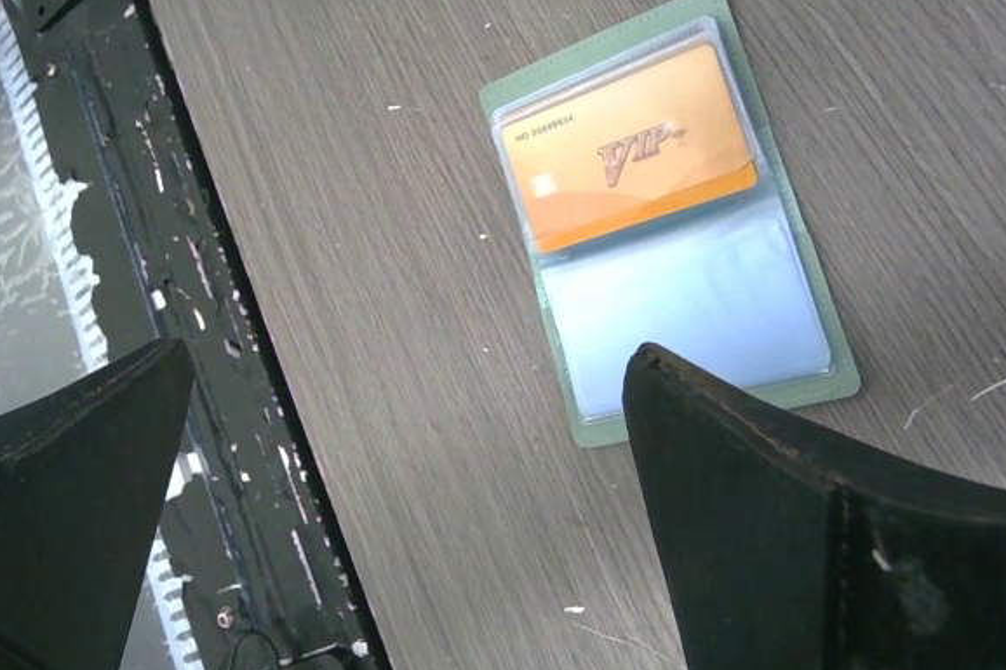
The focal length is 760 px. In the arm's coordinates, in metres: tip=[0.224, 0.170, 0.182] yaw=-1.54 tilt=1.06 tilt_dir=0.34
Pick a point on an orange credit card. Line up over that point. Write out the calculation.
Orange credit card: at (632, 154)
Spot straight below the gripper: (603, 356)
Offset right in the image ~ 0.016 m
Offset up in the image ~ 0.076 m
Image right, in the arm's axes = (cos(yaw), sin(yaw)) = (cos(-1.54), sin(-1.54)) = (0.031, -1.000)
Image up, in the arm's axes = (-sin(yaw), cos(yaw)) = (1.000, 0.031)
Move = offset right * image right + offset up * image up = 0.016 * (0.031, -1.000) + 0.076 * (1.000, 0.031) = (0.076, -0.014) m
Target = tip + move = (0.224, 0.170) + (0.076, -0.014) = (0.300, 0.156) m
Length of the move = sqrt(0.076**2 + (-0.014)**2) = 0.077 m
Lined up before the move (within 0.02 m)? 0.077 >= 0.02, so no
